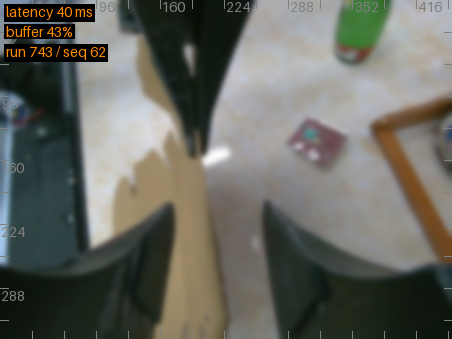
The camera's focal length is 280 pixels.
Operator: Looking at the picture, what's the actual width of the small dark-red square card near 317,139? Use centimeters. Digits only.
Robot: 6.8
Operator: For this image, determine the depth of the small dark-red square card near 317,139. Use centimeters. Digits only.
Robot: 40.8
